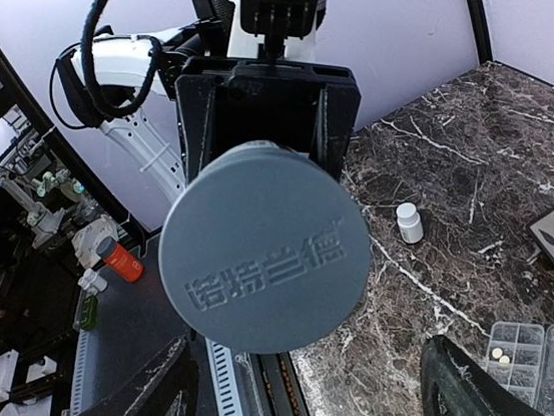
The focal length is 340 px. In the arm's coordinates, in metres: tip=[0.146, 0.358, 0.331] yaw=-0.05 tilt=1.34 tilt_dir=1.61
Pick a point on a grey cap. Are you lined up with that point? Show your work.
Grey cap: at (264, 249)
Where the gripper would land if lowered vertically: (309, 356)
Error right in the picture ≈ 0.005 m, after correcting for the viewing angle (in raw pixels, the point is left of the landing spot)
Error up in the picture ≈ 0.010 m
Picture right, in the arm's axes = (cos(yaw), sin(yaw)) = (cos(-0.05), sin(-0.05)) = (0.999, -0.050)
Picture up, in the arm's axes = (-sin(yaw), cos(yaw)) = (0.050, 0.999)
Move = error right × picture right + error up × picture up = 0.005 × (0.999, -0.050) + 0.010 × (0.050, 0.999) = (0.005, 0.010) m
Target = tip + move = (0.146, 0.358) + (0.005, 0.010) = (0.151, 0.368) m
Distance to move = √(0.005² + 0.010²) = 0.011 m
Lined up (within 0.02 m)? 0.011 < 0.02, so yes
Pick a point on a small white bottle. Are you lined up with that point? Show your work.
Small white bottle: at (410, 222)
Where the gripper would land if lowered vertically: (309, 356)
Error right in the picture ≈ 0.043 m
Error up in the picture ≈ 0.283 m
Picture right, in the arm's axes = (cos(yaw), sin(yaw)) = (cos(-0.05), sin(-0.05)) = (0.999, -0.050)
Picture up, in the arm's axes = (-sin(yaw), cos(yaw)) = (0.050, 0.999)
Move = error right × picture right + error up × picture up = 0.043 × (0.999, -0.050) + 0.283 × (0.050, 0.999) = (0.057, 0.281) m
Target = tip + move = (0.146, 0.358) + (0.057, 0.281) = (0.203, 0.639) m
Distance to move = √(0.057² + 0.281²) = 0.287 m
Lined up (within 0.02 m)? 0.287 ≥ 0.02, so no
